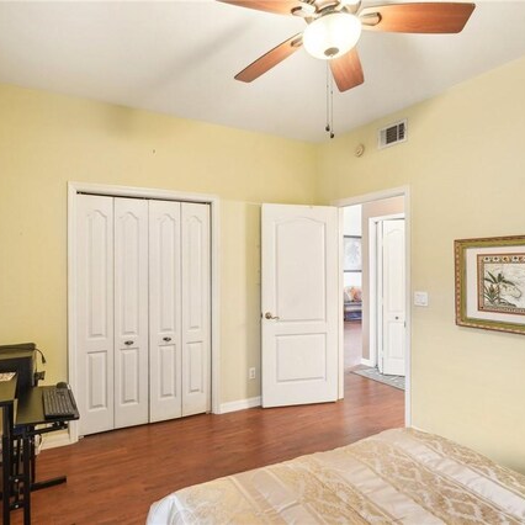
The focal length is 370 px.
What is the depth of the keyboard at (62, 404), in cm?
210.9
